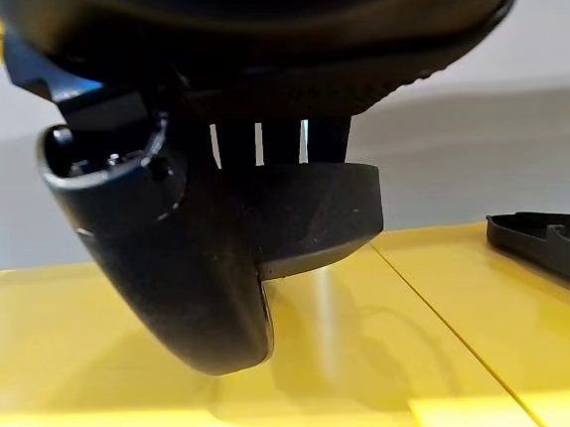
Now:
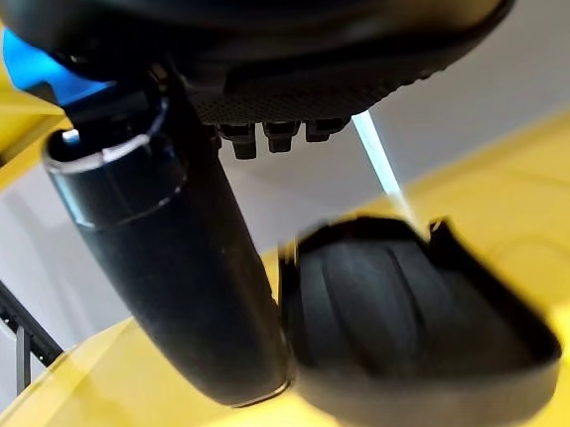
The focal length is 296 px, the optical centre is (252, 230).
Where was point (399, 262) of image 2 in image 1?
hidden
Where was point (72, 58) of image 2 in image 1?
on the gripper
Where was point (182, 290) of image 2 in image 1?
on the gripper
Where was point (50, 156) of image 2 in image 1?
on the gripper
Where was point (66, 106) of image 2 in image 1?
on the gripper
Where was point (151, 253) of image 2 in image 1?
on the gripper
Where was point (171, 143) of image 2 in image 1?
on the gripper
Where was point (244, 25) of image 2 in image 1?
on the gripper
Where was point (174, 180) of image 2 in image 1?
on the gripper
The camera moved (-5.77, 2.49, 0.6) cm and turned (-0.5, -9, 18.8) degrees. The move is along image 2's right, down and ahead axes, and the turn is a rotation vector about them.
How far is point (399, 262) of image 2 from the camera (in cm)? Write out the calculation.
In image 1: hidden, so can't triangulate
Depth ≈ 15.9 cm
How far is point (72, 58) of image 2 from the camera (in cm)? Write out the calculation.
In image 1: it moves with the camera, so can't triangulate
Depth ≈ 4.9 cm
